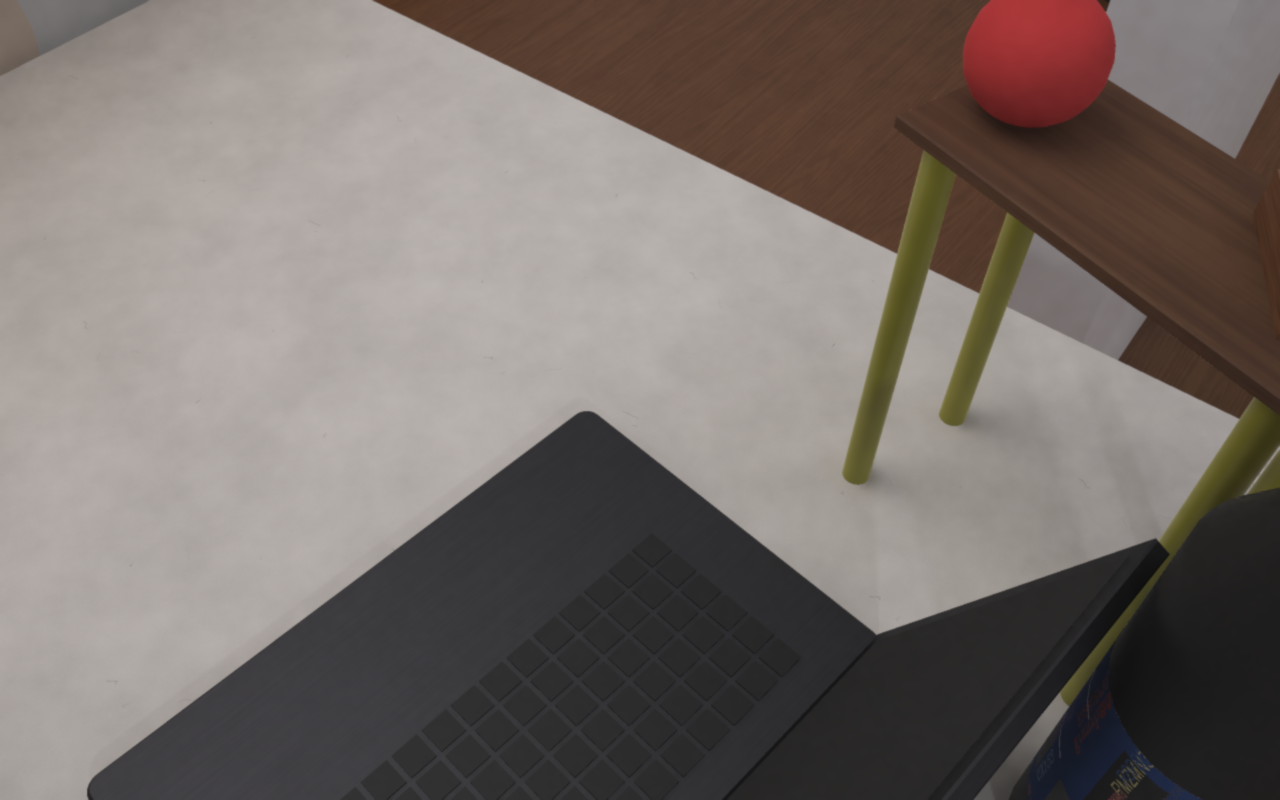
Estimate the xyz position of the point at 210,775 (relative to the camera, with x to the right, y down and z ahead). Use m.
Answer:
(-0.212, 0.185, 0.562)

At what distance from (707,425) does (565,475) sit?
101mm

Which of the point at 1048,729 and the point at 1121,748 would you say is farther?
the point at 1048,729

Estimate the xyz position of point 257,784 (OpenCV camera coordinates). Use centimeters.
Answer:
(-18.8, 18.9, 55.9)

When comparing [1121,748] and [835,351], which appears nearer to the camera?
[1121,748]

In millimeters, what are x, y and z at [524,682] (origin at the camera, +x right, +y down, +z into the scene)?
(-60, 148, 596)

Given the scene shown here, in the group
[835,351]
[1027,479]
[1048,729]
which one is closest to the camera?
[1048,729]

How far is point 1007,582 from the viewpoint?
25.70 inches

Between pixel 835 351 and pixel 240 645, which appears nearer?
pixel 240 645

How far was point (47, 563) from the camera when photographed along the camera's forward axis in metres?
0.652

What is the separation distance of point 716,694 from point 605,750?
0.213 ft

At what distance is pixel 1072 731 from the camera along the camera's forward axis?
0.481 meters

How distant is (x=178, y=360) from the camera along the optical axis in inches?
29.64

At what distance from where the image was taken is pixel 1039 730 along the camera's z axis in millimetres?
596

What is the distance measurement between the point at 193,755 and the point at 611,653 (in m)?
0.216

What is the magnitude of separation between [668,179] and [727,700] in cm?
43.8

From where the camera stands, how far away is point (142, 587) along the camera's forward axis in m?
0.643

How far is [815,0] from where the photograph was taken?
8.225 feet

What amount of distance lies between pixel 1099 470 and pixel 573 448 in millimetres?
326

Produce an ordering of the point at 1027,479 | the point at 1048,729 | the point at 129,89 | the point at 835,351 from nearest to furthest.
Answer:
the point at 1048,729
the point at 1027,479
the point at 835,351
the point at 129,89

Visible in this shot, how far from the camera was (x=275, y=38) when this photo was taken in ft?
3.269

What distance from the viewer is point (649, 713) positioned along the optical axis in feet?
1.922

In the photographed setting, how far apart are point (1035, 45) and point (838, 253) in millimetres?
366
